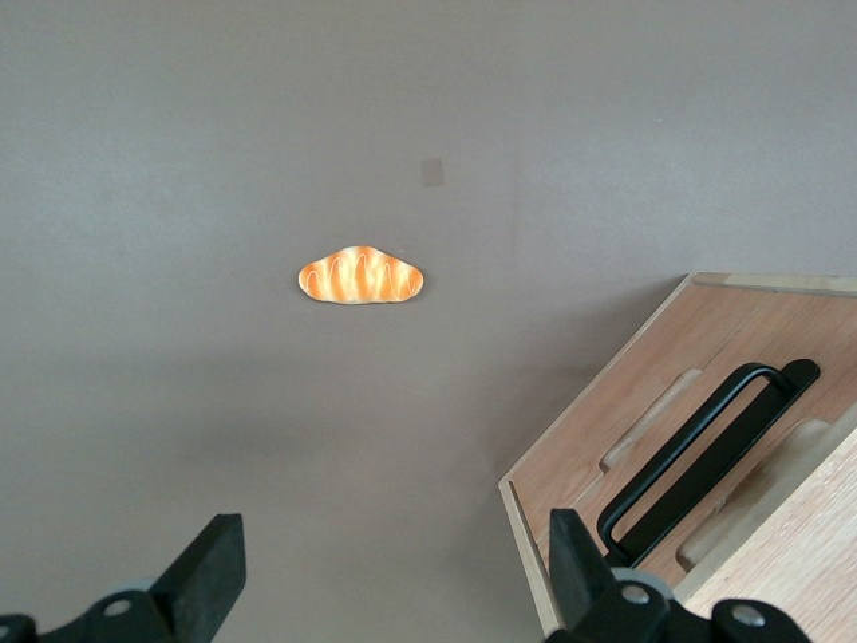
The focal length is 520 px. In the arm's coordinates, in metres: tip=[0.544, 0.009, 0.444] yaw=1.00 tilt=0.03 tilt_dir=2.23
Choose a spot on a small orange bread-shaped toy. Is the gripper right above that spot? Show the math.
Small orange bread-shaped toy: pixel (358, 275)
Where the gripper would land: (415, 323)
Error right in the image ≈ -0.059 m
Error up in the image ≈ 0.056 m
Image right, in the arm's axes = (cos(yaw), sin(yaw)) = (cos(1.00), sin(1.00)) = (0.540, 0.841)
Image up, in the arm's axes = (-sin(yaw), cos(yaw)) = (-0.841, 0.540)
Move = error right × image right + error up × image up = -0.059 × (0.540, 0.841) + 0.056 × (-0.841, 0.540) = (-0.079, -0.019) m
New position = tip + move = (0.544, 0.009) + (-0.079, -0.019) = (0.465, -0.010) m
Distance to move = √((-0.079)² + (-0.019)²) = 0.081 m
Lined up (within 0.02 m)? 0.081 ≥ 0.02, so no
